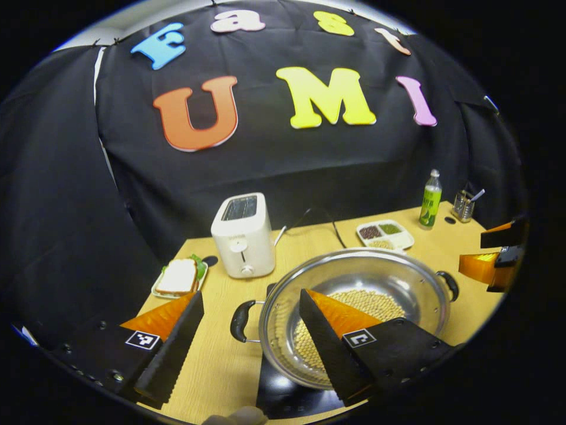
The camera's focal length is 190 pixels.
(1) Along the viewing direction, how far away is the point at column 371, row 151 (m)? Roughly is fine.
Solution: about 0.64 metres
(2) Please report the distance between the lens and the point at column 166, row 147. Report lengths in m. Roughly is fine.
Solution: about 0.53 metres
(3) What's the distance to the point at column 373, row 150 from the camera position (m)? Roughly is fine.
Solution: about 0.64 metres
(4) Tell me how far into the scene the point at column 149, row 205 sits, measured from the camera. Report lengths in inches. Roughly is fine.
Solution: about 24 inches
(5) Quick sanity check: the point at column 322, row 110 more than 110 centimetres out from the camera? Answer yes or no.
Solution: no
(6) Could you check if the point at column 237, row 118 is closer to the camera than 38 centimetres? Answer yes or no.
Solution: no
